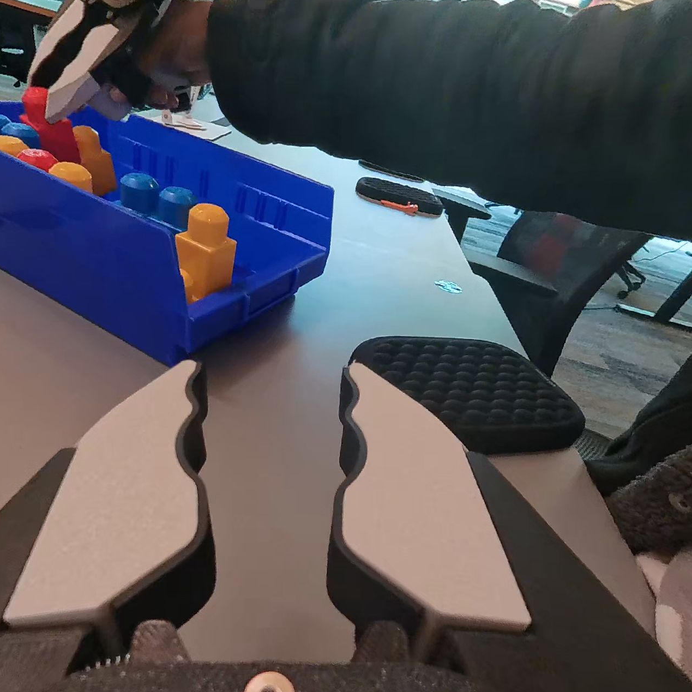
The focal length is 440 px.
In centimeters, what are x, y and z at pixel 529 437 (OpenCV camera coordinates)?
(12.7, 7.1, 33.6)

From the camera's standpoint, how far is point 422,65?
37.7 cm

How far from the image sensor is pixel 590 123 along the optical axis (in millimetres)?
360

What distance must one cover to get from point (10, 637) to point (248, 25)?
454 millimetres

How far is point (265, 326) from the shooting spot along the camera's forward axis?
1.263 feet

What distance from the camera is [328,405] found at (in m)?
0.318

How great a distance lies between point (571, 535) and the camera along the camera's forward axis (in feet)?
0.929

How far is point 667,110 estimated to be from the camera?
1.116ft

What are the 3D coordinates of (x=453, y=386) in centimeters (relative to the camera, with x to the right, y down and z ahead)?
(7.7, 3.6, 35.1)

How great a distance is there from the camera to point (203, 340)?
0.291 meters

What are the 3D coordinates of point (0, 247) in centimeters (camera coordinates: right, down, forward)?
(-27.6, -7.6, 32.0)

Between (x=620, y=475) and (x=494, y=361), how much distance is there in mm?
124

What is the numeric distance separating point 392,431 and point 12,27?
374.1cm

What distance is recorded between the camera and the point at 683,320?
339.9cm

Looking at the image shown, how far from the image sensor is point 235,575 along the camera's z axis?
0.615 ft
